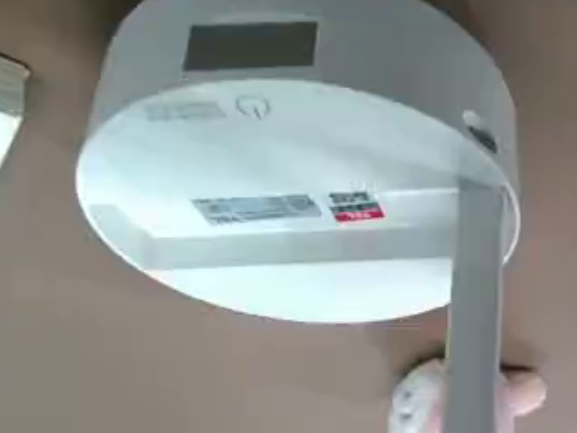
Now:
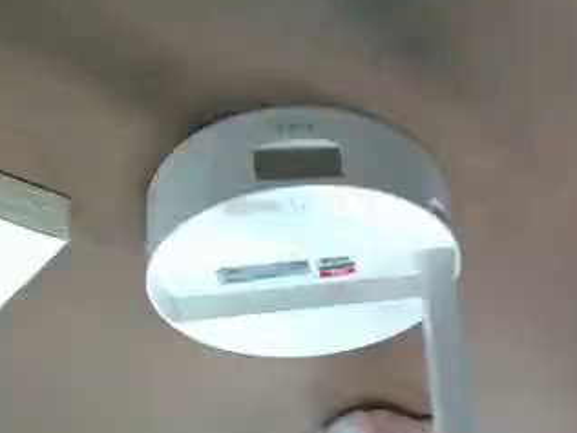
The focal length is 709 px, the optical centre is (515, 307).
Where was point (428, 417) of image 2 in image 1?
[519, 369]
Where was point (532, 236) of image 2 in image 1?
out of view
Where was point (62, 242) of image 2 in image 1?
[20, 127]
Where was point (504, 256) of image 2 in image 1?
out of view
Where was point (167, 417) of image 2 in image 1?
[222, 363]
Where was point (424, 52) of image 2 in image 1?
out of view
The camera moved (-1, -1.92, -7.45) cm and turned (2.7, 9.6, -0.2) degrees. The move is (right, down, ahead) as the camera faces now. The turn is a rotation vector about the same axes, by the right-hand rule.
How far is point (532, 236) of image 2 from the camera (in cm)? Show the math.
In image 1: out of view, so can't triangulate
Depth by eye ≈ 34.5 cm
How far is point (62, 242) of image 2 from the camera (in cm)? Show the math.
In image 1: (20, 127)
Lens distortion: too large to triangulate
Depth by eye ≈ 24.6 cm
